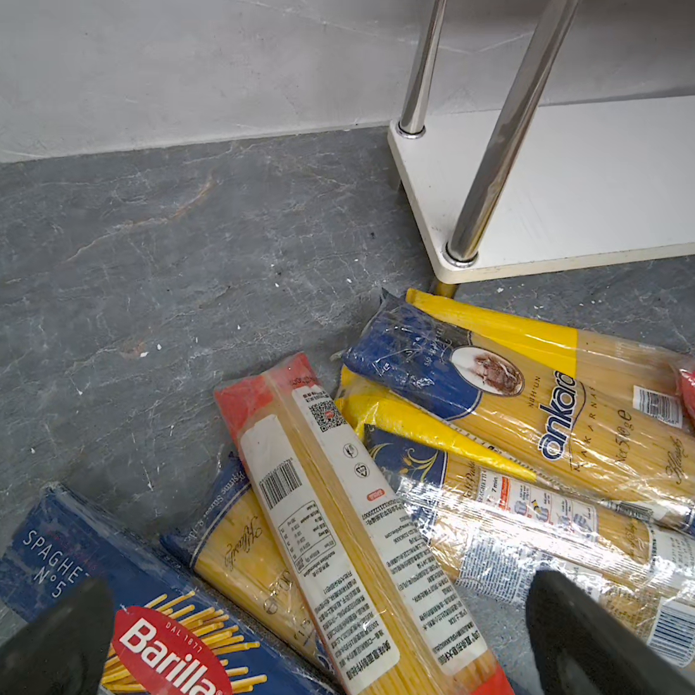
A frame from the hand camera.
In the camera's view, which way, left or right, should the red-ended pack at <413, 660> be pushed to move it away from the gripper?
=> right
When packing items in order from the camera's right side to its left side, would the gripper be packed after the red-ended pack?
=> yes
If the camera wanted to lean toward the Barilla box at <198, 671>, which way would it lean, left or right?
=> left
